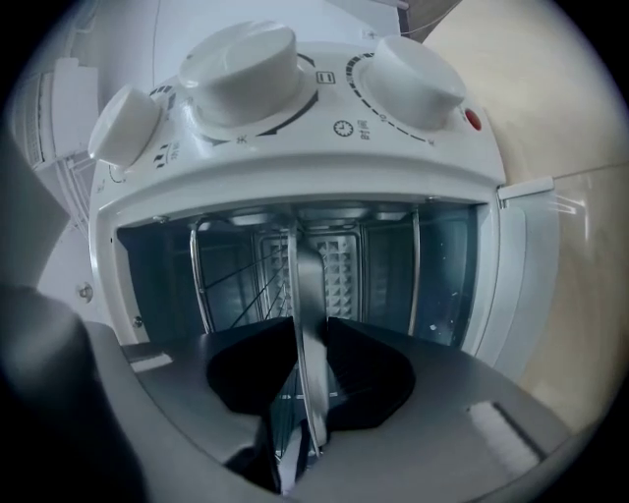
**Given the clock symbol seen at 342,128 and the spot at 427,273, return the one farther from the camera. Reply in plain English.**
From the camera's viewpoint, the farther of the clock symbol seen at 342,128 and the spot at 427,273 is the spot at 427,273.

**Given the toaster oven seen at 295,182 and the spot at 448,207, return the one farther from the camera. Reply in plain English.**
From the camera's viewpoint, the farther of the toaster oven seen at 295,182 and the spot at 448,207 is the spot at 448,207.

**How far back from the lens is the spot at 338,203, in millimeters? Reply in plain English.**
The spot at 338,203 lies at roughly 70 millimeters from the camera.

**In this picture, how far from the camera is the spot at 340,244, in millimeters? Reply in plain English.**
From the lens, the spot at 340,244 is about 270 millimeters away.

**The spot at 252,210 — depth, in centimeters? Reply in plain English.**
In this image, the depth of the spot at 252,210 is roughly 7.0 centimeters.

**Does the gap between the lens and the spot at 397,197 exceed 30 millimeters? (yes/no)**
yes

